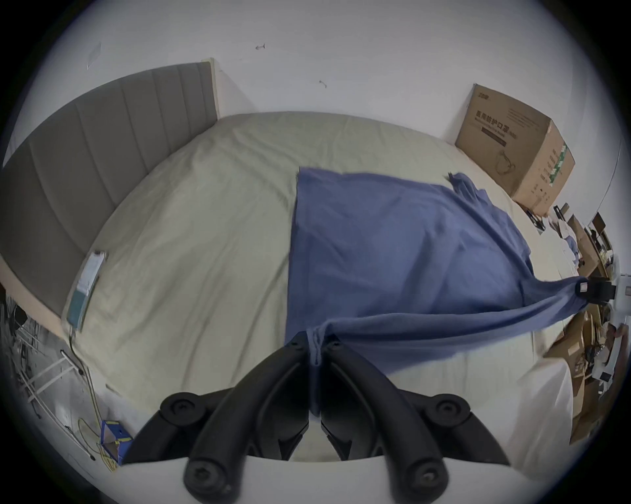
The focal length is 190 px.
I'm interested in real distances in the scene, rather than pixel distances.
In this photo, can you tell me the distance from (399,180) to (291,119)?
0.587 meters

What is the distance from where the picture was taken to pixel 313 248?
25.1 centimetres

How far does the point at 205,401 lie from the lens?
0.048m

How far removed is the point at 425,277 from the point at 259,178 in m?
0.351

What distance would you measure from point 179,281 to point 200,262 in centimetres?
4.2

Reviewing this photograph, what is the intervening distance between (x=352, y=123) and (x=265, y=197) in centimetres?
66.8

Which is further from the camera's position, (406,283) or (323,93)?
(323,93)

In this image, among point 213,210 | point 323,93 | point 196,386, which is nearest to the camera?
point 196,386

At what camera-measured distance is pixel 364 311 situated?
198mm

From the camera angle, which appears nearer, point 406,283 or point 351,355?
point 351,355

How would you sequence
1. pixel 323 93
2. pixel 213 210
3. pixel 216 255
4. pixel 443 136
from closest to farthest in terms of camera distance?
pixel 216 255 < pixel 213 210 < pixel 323 93 < pixel 443 136

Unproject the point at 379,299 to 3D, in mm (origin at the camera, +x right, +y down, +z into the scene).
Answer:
(76, 55, 209)

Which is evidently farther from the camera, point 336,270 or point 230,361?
point 336,270

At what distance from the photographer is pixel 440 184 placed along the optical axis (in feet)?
1.375

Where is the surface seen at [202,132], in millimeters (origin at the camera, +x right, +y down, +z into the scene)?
(-536, -570, 657)

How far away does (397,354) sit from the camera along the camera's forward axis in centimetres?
16.2

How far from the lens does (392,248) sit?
0.261 m

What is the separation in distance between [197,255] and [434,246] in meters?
0.366

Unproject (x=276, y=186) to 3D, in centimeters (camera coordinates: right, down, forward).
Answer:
(-7.4, -12.6, 33.7)

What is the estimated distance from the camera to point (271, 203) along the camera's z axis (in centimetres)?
30.7

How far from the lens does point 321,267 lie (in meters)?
0.232

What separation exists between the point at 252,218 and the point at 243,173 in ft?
0.517

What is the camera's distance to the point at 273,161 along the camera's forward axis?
1.318ft
